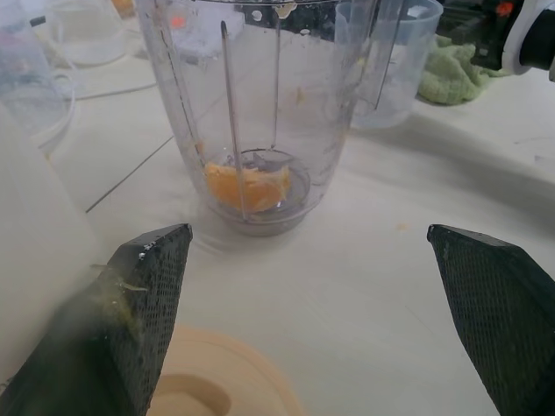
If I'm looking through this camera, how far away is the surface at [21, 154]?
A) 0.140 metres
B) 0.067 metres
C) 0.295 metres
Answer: A
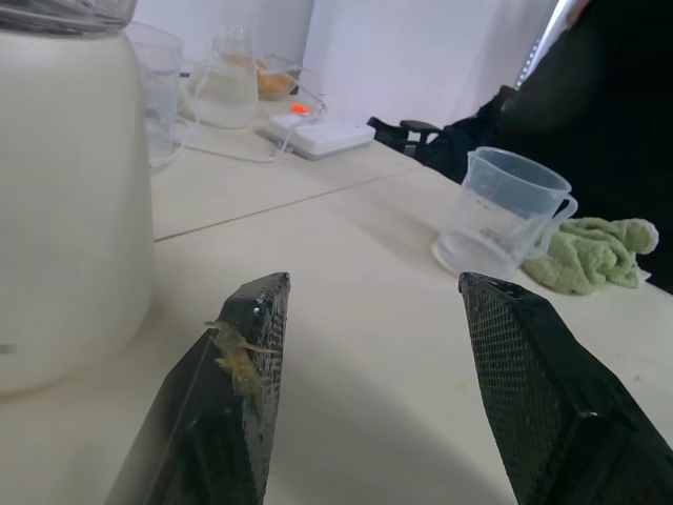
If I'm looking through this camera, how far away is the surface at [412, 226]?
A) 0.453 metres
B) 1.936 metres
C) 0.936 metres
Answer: A
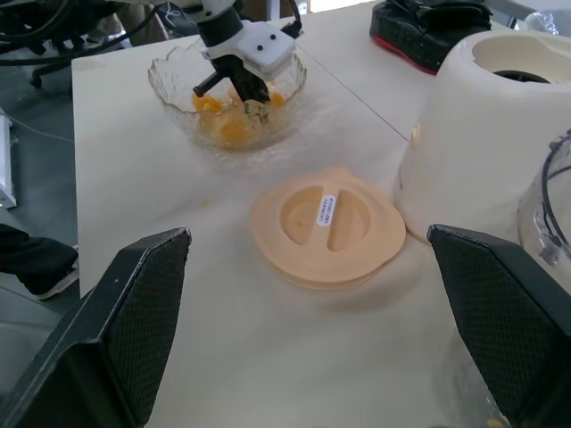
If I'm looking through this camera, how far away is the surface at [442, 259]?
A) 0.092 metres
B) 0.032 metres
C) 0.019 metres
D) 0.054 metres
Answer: A
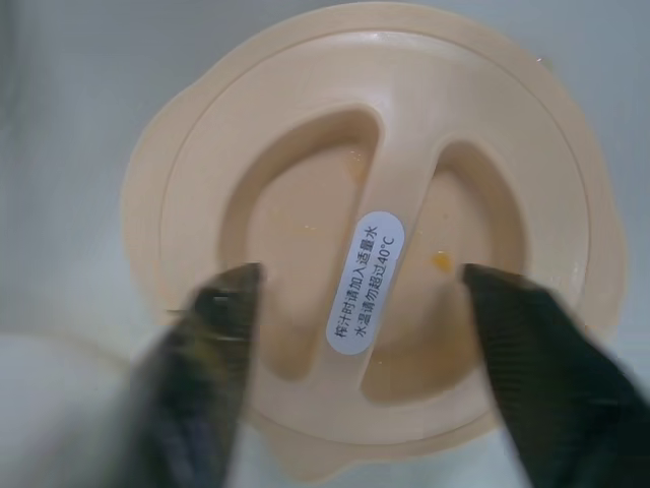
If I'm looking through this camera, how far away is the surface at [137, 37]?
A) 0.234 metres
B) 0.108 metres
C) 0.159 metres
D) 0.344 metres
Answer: B
